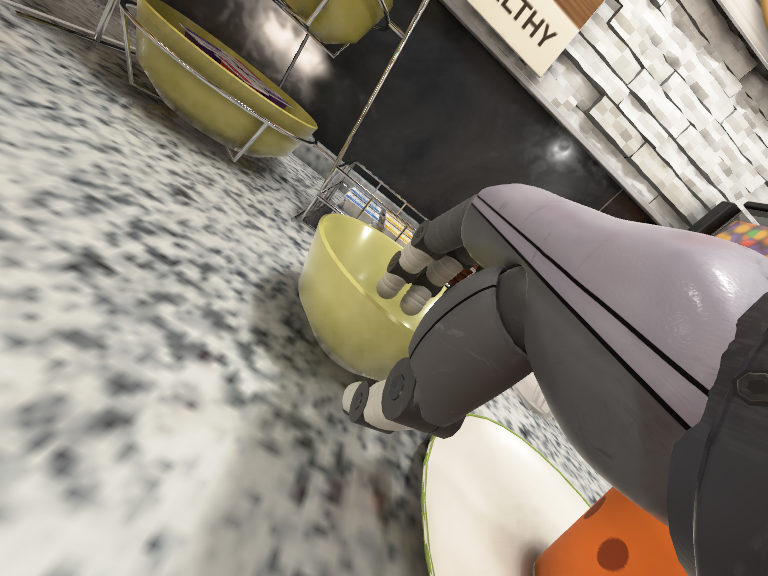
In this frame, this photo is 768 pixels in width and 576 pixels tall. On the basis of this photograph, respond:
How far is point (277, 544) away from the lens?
0.390ft

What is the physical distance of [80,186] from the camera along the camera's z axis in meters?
0.189

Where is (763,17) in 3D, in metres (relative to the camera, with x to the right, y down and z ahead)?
(0.566, -0.403, 0.475)

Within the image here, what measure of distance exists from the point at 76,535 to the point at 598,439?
135 millimetres

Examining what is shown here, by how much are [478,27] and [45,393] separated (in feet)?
2.162

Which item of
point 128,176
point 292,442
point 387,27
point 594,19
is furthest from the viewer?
point 594,19

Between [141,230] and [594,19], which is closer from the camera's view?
[141,230]

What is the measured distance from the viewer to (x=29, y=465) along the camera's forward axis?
94 millimetres

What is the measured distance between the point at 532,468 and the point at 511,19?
61.2 cm

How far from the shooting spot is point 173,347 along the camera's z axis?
151 mm

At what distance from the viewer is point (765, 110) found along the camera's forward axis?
0.544 metres

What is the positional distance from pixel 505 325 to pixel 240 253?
22.2 cm

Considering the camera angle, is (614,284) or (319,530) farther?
(319,530)

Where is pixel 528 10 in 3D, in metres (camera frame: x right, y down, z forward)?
(0.220, -0.423, 0.486)

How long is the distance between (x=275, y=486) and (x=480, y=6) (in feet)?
2.141

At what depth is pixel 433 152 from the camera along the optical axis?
23.50 inches

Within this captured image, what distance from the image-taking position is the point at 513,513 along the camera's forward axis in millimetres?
210

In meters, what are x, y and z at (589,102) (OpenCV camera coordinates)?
(0.356, -0.322, 0.552)

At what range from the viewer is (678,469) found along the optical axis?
1.59 inches

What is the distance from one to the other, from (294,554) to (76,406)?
0.311ft

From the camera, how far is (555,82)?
1.744ft

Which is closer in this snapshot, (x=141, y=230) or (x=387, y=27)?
(x=141, y=230)

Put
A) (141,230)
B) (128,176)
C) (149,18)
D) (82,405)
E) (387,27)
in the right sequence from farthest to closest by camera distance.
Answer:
(387,27) > (149,18) > (128,176) > (141,230) > (82,405)
